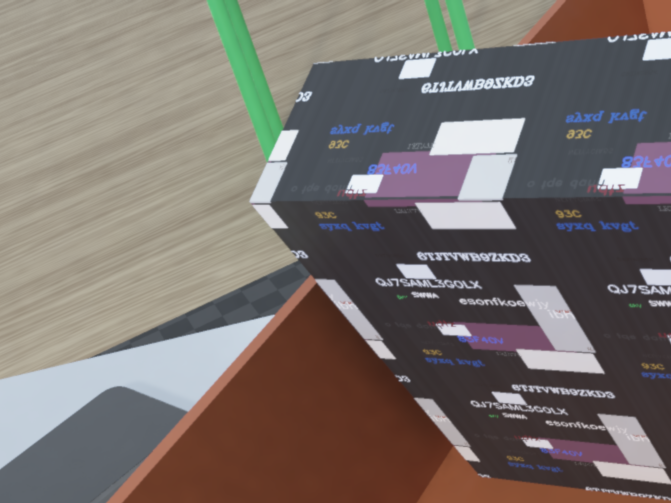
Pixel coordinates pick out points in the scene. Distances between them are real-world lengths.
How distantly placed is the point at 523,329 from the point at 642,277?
0.06 metres

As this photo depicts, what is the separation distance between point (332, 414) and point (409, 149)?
133 millimetres

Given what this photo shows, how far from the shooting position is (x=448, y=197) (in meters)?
0.35

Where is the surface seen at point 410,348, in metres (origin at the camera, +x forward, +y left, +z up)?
(0.439, -0.026, -0.034)

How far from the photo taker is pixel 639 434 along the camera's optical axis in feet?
1.42

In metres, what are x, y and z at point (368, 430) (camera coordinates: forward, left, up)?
(0.486, -0.013, -0.069)

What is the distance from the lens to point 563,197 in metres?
0.33

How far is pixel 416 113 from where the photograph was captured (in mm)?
379

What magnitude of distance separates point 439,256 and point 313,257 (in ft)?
0.16

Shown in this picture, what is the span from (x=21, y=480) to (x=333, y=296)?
26.0 centimetres

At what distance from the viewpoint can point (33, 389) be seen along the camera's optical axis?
70.6 centimetres

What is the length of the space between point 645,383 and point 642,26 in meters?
0.37

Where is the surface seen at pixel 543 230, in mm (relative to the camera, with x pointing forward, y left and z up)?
(347, -58, 6)

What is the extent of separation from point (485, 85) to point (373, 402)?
0.16 meters

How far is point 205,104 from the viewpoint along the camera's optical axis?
2948 millimetres

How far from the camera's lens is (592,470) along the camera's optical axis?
0.47 metres

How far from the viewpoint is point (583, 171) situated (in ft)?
1.09

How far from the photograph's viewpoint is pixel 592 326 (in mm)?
383
